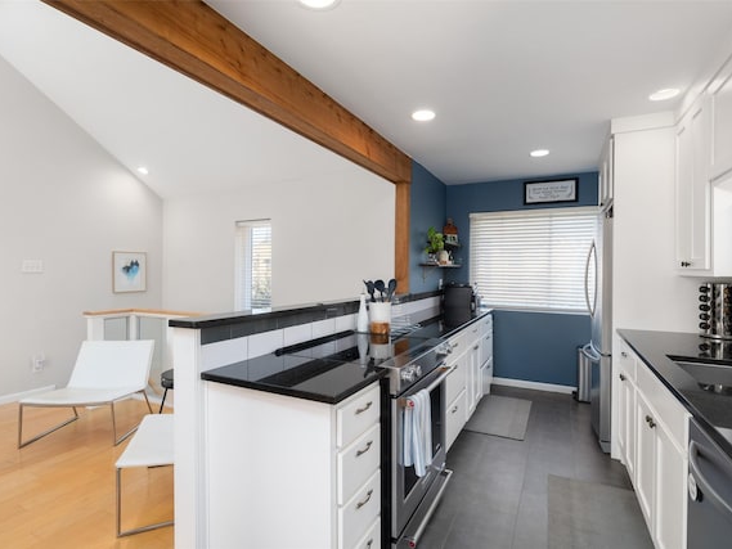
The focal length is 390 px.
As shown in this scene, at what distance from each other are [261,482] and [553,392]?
3.77 m

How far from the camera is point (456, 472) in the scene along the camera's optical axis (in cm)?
260

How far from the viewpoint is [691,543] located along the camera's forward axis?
125 cm

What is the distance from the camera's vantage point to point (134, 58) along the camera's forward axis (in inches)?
133

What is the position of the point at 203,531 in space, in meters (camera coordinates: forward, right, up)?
(1.63, -0.68, -1.08)

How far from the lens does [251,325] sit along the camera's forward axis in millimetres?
1827

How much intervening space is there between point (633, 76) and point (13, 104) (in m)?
5.71

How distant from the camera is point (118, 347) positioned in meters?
3.24

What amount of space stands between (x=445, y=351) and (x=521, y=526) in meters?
0.98

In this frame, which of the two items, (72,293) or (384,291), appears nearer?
(384,291)

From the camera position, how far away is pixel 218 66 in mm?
1606

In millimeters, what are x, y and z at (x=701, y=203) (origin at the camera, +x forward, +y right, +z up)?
(2113, 1817, 383)

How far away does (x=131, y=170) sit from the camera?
17.6 ft

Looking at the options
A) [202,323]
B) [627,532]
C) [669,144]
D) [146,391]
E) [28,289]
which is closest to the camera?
[202,323]

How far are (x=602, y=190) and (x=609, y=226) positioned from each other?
621 mm

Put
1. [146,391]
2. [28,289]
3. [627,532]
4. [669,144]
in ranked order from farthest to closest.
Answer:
[28,289]
[146,391]
[669,144]
[627,532]

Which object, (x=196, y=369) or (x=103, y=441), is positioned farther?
(x=103, y=441)

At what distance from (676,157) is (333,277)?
316cm

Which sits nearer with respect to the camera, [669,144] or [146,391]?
[669,144]

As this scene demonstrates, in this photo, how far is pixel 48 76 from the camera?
411cm

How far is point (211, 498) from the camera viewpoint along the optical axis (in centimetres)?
162

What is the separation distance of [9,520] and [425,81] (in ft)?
10.8

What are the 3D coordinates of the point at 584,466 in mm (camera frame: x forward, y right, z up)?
(2674, 1499, -1315)
